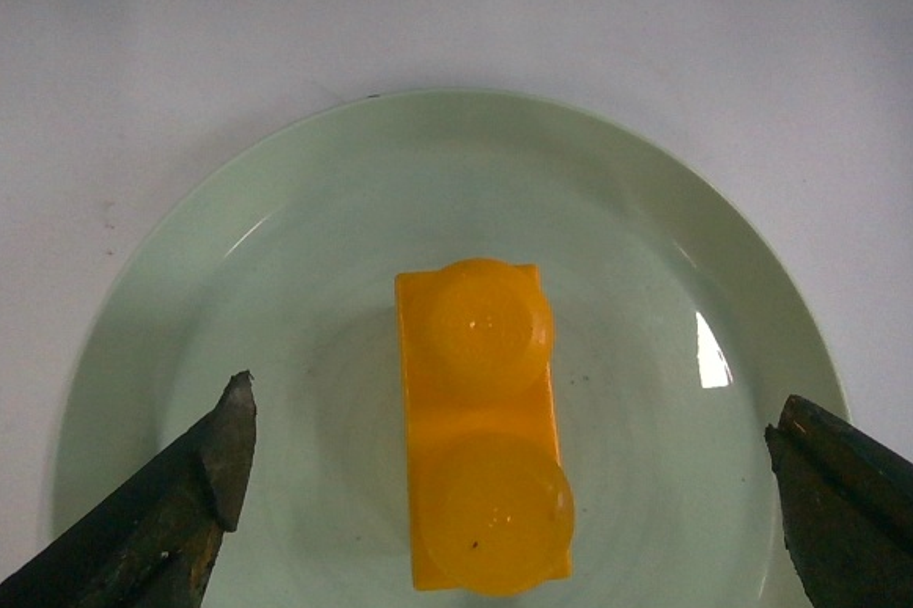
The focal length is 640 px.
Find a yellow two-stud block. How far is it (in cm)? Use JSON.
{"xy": [484, 423], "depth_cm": 10.4}
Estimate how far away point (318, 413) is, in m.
0.16
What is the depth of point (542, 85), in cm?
18.5
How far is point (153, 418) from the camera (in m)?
0.15
